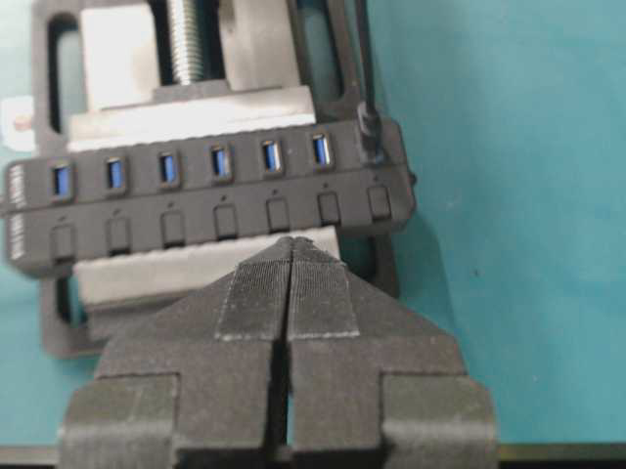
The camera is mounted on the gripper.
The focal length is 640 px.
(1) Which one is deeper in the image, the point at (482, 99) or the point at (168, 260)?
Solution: the point at (482, 99)
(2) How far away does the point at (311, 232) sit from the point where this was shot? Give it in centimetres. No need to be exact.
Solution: 25 centimeters
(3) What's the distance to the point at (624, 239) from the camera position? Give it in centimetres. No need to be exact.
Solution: 31 centimeters
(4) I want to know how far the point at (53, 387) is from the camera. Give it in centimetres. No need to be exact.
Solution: 28 centimeters
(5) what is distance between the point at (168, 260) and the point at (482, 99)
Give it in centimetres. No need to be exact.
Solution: 19 centimeters
